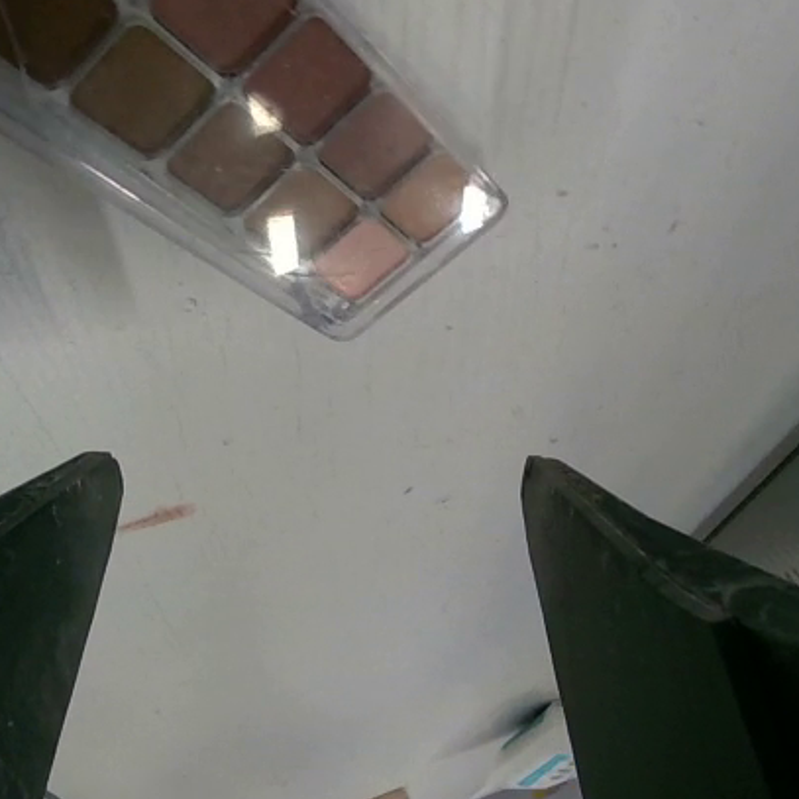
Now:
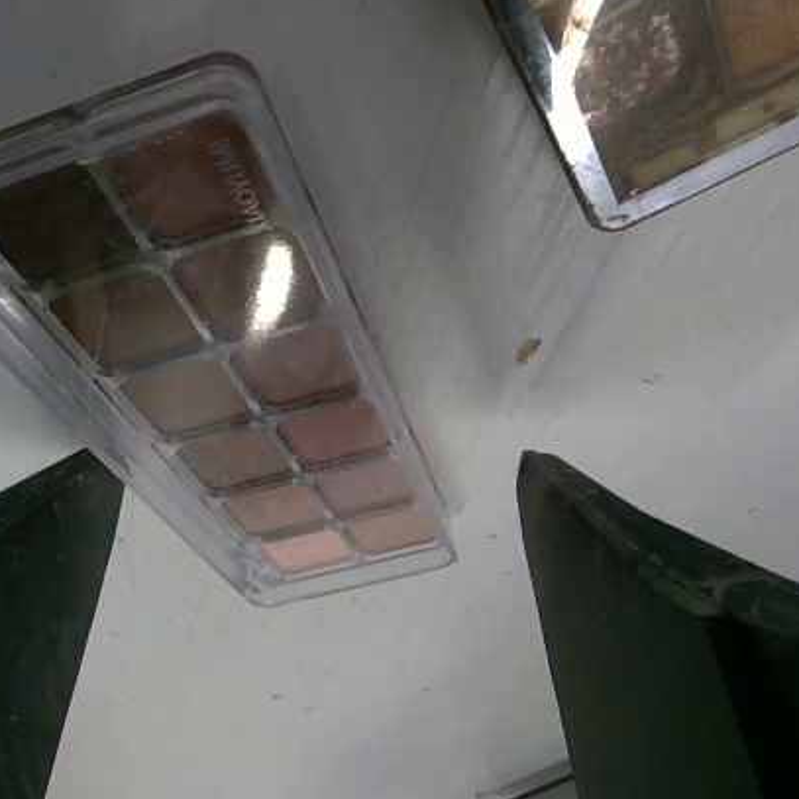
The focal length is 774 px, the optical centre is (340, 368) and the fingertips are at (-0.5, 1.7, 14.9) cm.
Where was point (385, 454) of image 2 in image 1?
[372, 89]
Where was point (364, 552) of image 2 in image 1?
[417, 241]
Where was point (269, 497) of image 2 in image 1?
[287, 197]
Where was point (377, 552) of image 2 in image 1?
[430, 236]
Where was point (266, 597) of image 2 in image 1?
[343, 329]
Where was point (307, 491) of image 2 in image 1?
[320, 176]
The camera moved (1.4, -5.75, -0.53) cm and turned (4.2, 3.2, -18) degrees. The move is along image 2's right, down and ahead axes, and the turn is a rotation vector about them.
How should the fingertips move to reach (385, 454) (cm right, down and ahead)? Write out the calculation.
In image 1: (372, 89)
Lens distortion: small
With the camera's turn undone = (372, 89) rotated by (-4.2, -3.2, 18) degrees = (403, 168)
Shift in y = 168 - 454 = -286 px
Pixels from centre = 168 - 368 = -200 px
Depth = (focal length × move down - pixels from centre × move ahead) / shift = (774 × (-5.75) - (-200) × (-0.53)) / (-286) = (-4450.5 - 106) / (-286) = -4556.5 / (-286) = 15.9 cm
Right of the camera = (x - centre x) × depth / focal length = (385 - 340) × 15.9 / 774 = 0.9 cm
Down from the camera = (y - centre y) × depth / focal length = (454 - 368) × 15.9 / 774 = 1.8 cm
From the fingertips = (right, down, depth) - fingertips = (0.9, 1.8, 15.9) - (-0.5, 1.7, 14.9) = (1.4, 0.1, 1.0) cm
Between the fingers? maybe
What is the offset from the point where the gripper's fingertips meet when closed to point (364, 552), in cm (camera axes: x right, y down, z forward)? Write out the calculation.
In image 1: (417, 241)
Lens distortion: small
With the camera's turn undone = (417, 241) rotated by (-4.2, -3.2, 18) degrees = (400, 321)
Shift in y = 321 - 552 = -231 px
Pixels from centre = 321 - 368 = -47 px
Depth = (focal length × move down - pixels from centre × move ahead) / shift = (774 × (-5.75) - (-47) × (-0.53)) / (-231) = (-4450.5 - 24.91) / (-231) = -4475.41 / (-231) = 19.4 cm
Right of the camera = (x - centre x) × depth / focal length = (364 - 340) × 19.4 / 774 = 0.6 cm
Down from the camera = (y - centre y) × depth / focal length = (552 - 368) × 19.4 / 774 = 4.6 cm
From the fingertips = (right, down, depth) - fingertips = (0.6, 4.6, 19.4) - (-0.5, 1.7, 14.9) = (1.1, 2.9, 4.5) cm
Between the fingers? no
